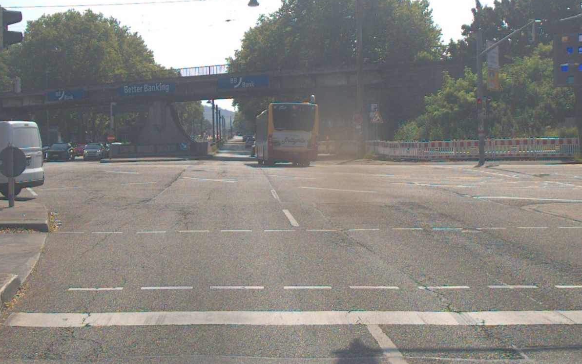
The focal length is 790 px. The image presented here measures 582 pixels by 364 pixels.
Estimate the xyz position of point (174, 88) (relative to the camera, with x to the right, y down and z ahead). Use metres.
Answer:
(-10.13, -7.71, 67.92)

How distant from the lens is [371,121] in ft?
164

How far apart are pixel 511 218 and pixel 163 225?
6405mm

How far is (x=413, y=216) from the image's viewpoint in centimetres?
1545

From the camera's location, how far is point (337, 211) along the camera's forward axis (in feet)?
53.6

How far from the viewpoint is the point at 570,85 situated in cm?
4421

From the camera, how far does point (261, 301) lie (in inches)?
292

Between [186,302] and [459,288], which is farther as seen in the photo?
[459,288]

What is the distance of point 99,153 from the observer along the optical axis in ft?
223

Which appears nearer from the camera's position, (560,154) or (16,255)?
(16,255)

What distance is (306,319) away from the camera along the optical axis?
6675 millimetres

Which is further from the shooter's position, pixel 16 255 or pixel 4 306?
pixel 16 255

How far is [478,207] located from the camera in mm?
16927

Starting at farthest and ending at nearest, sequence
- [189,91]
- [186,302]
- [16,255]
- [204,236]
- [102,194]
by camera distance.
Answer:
[189,91]
[102,194]
[204,236]
[16,255]
[186,302]

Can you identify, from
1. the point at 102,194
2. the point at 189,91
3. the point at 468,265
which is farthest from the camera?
the point at 189,91

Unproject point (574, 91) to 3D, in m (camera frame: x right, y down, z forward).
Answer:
(16.58, -5.09, 46.84)

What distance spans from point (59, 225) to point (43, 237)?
1.72 metres

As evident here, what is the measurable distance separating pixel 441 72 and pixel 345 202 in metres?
39.2

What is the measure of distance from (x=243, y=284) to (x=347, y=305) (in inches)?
56.8

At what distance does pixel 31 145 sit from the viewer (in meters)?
19.4

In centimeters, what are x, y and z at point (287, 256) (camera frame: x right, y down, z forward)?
(-5, 90, 1012)

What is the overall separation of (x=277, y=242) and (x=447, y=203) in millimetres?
7312

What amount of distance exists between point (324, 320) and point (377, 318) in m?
0.46
